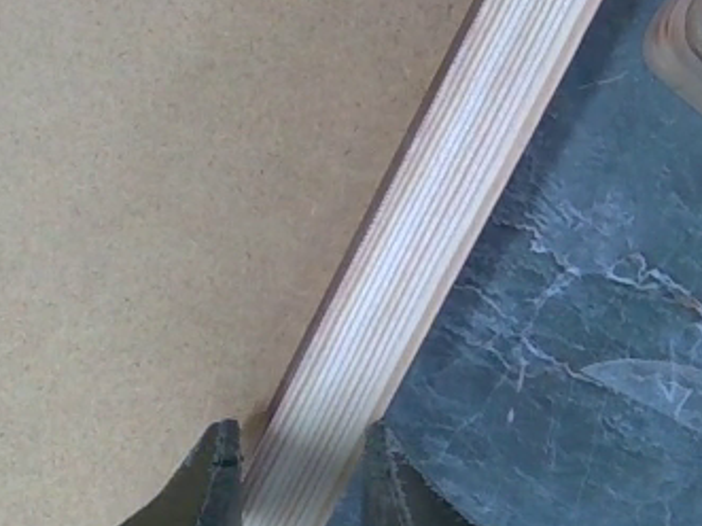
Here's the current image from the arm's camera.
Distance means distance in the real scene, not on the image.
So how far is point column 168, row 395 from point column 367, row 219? 4.6 centimetres
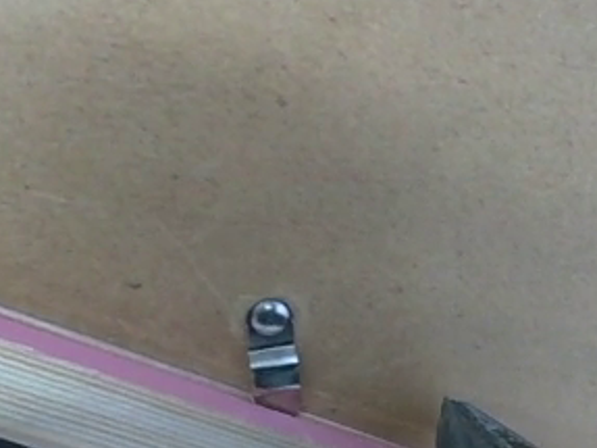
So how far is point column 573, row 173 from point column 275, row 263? 4.8 centimetres
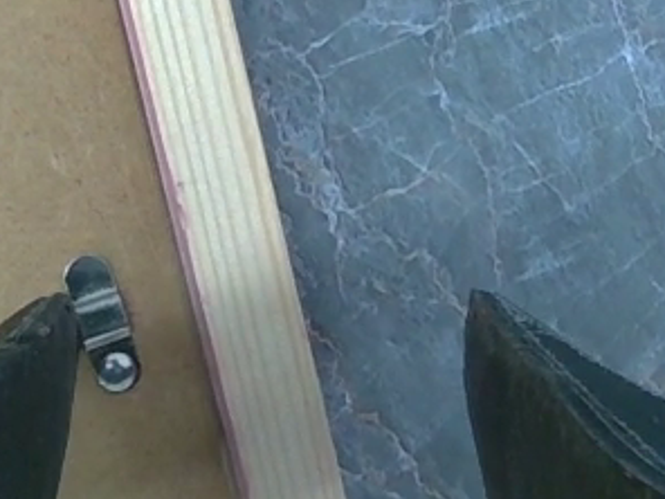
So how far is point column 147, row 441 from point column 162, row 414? 0.5 centimetres
